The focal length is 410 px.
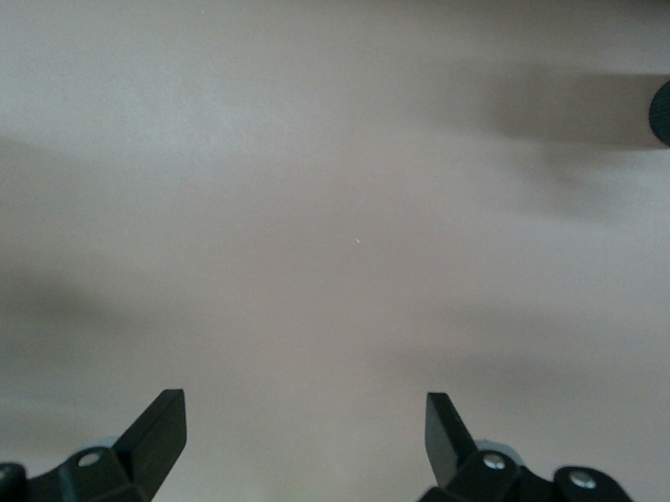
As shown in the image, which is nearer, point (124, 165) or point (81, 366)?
point (124, 165)

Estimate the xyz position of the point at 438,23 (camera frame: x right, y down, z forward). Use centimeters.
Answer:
(13.8, -30.4, 54.5)

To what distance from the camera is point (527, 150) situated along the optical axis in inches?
22.14

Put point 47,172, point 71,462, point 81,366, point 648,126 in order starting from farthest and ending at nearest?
point 81,366
point 47,172
point 648,126
point 71,462

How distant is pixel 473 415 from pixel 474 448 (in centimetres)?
56.8

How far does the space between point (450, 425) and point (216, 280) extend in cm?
52.9

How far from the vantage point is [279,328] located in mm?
615

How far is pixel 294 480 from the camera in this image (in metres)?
0.65

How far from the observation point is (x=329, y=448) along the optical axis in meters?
0.64

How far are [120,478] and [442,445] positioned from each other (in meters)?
0.09

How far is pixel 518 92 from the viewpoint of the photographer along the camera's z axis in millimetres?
552

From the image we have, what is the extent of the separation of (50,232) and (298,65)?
1.449 feet

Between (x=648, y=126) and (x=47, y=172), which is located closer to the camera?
(x=648, y=126)

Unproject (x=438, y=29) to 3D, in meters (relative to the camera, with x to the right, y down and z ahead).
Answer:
(0.138, -0.297, 0.546)

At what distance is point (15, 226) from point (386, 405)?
2.037 ft

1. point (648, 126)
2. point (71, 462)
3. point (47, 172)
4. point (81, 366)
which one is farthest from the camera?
point (81, 366)

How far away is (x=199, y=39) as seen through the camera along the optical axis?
56.1cm

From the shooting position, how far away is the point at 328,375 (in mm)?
622

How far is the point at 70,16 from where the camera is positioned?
0.56 m

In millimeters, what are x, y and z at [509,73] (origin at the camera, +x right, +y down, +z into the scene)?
(235, -239, 549)

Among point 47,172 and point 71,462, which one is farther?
point 47,172

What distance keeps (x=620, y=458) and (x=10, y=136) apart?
3.378 feet

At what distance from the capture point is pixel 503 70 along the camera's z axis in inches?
21.62
